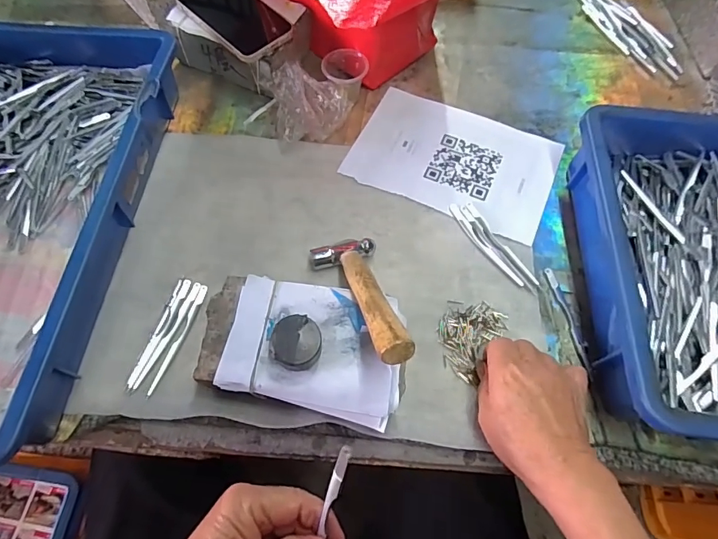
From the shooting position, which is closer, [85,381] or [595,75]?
[85,381]

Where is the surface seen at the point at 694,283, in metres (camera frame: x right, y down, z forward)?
(0.278, 0.009, 0.396)

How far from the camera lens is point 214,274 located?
41.2 centimetres

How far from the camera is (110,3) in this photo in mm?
549

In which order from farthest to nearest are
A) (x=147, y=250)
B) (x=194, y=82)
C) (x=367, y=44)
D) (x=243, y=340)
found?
(x=194, y=82) > (x=367, y=44) > (x=147, y=250) > (x=243, y=340)

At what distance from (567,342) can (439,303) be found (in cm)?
11.3

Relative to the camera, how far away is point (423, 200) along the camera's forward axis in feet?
1.49

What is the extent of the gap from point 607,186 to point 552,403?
7.58 inches

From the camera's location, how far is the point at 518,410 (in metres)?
0.32

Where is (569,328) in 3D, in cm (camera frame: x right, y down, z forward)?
(18.5, 5.0, 41.5)

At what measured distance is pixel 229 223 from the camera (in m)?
0.43

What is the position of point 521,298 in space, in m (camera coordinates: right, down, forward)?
(0.147, 0.024, 0.422)

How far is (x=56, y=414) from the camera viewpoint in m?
0.34

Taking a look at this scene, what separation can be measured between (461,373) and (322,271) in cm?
15.2

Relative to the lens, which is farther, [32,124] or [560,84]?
[560,84]

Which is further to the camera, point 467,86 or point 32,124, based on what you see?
point 467,86

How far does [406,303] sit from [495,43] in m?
0.38

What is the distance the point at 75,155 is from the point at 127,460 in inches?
12.29

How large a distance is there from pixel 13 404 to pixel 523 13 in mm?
697

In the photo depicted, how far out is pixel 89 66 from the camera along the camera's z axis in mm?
454

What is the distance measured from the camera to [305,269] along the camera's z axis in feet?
1.39

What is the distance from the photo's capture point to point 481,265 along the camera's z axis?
43.3 cm

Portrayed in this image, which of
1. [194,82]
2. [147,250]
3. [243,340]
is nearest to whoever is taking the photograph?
[243,340]
